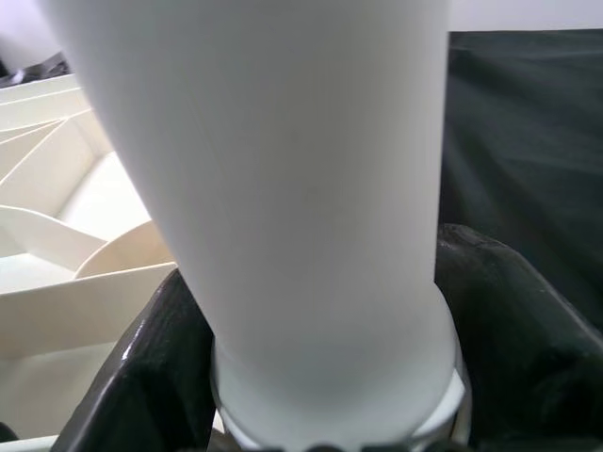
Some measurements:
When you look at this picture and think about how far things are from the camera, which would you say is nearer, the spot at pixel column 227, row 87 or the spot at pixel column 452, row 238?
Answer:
The spot at pixel column 227, row 87.
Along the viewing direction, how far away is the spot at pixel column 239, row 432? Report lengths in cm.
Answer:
6.2 cm.
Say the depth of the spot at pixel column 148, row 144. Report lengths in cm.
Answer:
4.9 cm.
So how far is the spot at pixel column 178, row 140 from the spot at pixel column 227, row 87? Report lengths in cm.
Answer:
1.0 cm.
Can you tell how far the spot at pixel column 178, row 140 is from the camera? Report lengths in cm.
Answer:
4.7 cm.
